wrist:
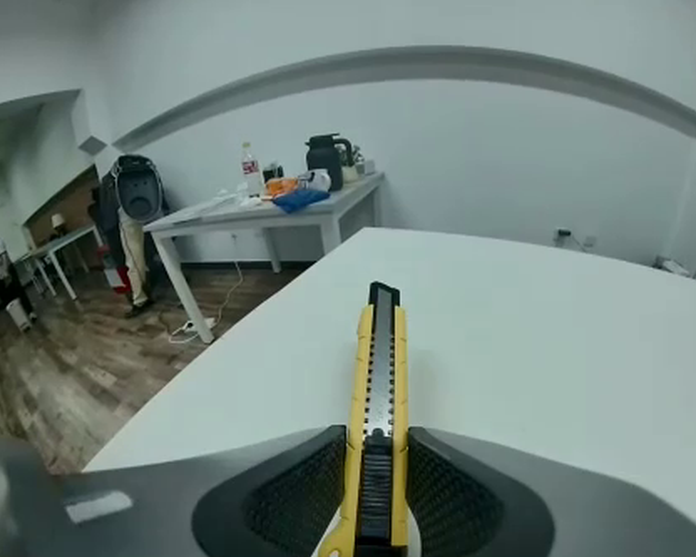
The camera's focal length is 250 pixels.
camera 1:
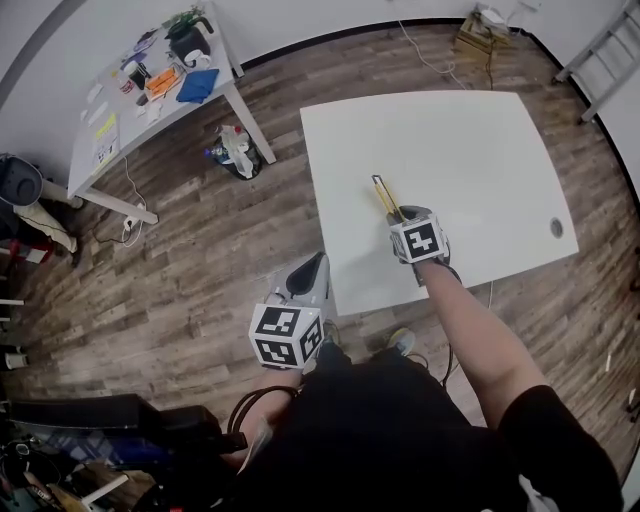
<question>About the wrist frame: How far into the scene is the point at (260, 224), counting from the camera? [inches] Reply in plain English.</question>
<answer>Estimated at 36.5 inches.</answer>
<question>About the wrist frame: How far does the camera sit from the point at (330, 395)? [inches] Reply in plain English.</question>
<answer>Somewhere near 6.7 inches.</answer>
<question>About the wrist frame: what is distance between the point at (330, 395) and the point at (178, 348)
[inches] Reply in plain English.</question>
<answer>Best guess: 69.8 inches.</answer>
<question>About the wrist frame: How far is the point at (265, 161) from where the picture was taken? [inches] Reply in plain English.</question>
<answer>The camera is 69.8 inches from the point at (265, 161).</answer>
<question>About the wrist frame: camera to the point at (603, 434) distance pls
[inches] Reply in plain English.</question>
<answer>Roughly 3.8 inches from the viewpoint.</answer>
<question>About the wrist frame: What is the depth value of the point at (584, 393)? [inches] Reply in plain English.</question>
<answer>I'd estimate 4.9 inches.</answer>
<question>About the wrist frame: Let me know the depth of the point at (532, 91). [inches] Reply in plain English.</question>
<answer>Its depth is about 41.4 inches.</answer>
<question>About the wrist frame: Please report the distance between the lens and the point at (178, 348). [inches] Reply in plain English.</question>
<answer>Roughly 59.2 inches from the viewpoint.</answer>
